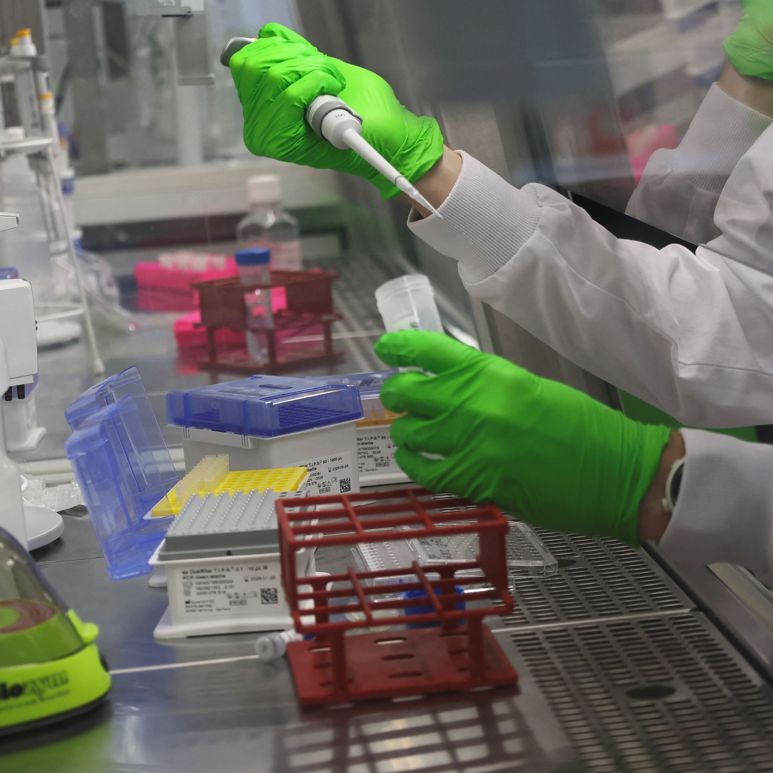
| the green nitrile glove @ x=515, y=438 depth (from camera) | 96.9 cm. |
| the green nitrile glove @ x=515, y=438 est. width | 8.3 cm. |
